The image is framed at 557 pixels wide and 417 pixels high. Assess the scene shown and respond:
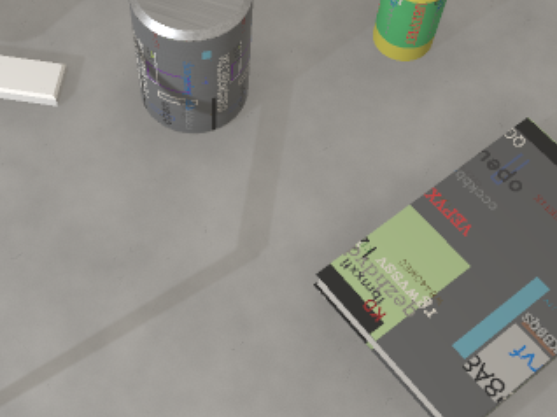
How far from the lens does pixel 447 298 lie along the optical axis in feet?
1.920

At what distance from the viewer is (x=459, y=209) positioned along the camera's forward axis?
2.012 ft

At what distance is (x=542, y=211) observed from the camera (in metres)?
0.616

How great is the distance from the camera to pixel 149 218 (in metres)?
0.617

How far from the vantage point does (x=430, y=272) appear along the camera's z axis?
0.592 metres

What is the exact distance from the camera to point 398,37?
26.09 inches

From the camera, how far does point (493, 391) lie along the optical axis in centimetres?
56.0

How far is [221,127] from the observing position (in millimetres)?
646

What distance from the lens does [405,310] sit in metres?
0.580
